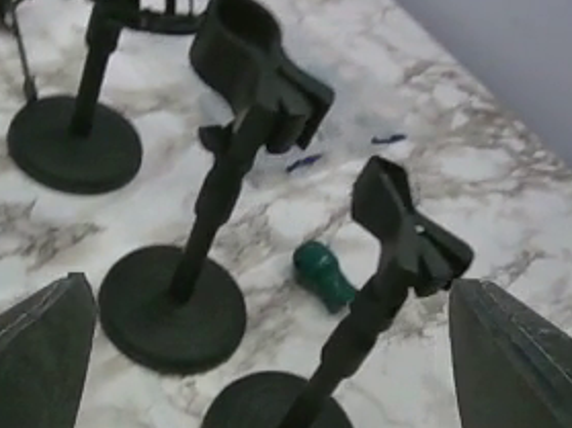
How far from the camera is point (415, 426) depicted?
59.9cm

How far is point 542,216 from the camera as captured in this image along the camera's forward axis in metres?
0.843

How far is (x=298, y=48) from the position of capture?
90.5 centimetres

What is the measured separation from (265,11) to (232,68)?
2.03 inches

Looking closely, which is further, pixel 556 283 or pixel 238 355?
pixel 556 283

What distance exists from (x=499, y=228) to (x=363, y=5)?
383 millimetres

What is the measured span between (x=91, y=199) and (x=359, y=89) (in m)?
0.364

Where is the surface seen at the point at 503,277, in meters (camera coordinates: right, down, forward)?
(0.205, 0.060, 0.752)

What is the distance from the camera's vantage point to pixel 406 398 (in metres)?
0.615

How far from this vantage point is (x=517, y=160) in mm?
901

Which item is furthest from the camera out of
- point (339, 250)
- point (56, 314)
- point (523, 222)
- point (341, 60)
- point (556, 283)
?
point (341, 60)

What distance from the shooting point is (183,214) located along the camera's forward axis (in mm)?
670

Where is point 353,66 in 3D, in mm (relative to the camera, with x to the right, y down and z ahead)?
(78, -169, 917)

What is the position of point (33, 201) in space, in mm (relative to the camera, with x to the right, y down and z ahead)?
(-194, -10, 625)

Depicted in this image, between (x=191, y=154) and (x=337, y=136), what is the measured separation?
0.166 m

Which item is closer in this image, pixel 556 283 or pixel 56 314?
pixel 56 314

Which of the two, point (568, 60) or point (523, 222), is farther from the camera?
point (568, 60)

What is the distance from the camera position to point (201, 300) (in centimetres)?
59.5

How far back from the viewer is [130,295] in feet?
1.888

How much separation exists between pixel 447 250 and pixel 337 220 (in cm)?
33.0

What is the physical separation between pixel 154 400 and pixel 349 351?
0.165 metres

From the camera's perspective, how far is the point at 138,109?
2.426 ft

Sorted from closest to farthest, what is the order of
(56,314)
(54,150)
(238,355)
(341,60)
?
1. (56,314)
2. (238,355)
3. (54,150)
4. (341,60)
